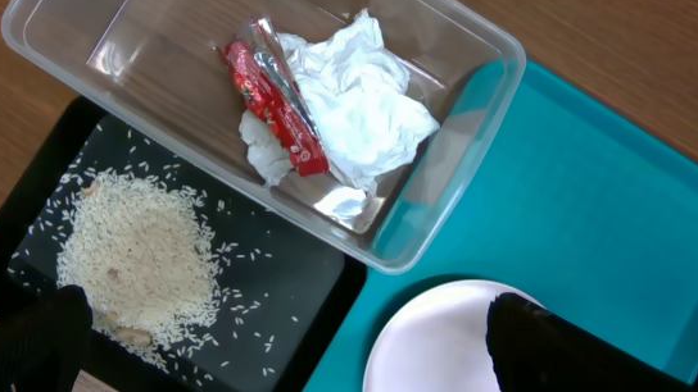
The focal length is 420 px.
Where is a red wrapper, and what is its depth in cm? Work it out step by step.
Position in the image: (252, 54)
Endpoints: (241, 30), (306, 176)
Size in pixels = √((306 - 241)² + (176 - 30)²) = 160 px
True size ≈ 12.4 cm
Distance = focal length · true size / size in pixels = 420 · 12.4 / 160 = 32.5 cm
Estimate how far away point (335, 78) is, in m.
0.340
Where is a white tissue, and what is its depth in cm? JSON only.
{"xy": [374, 123], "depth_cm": 34.8}
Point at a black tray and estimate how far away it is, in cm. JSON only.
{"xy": [311, 278], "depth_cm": 36.2}
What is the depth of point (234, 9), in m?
0.377
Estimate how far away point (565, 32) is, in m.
0.396
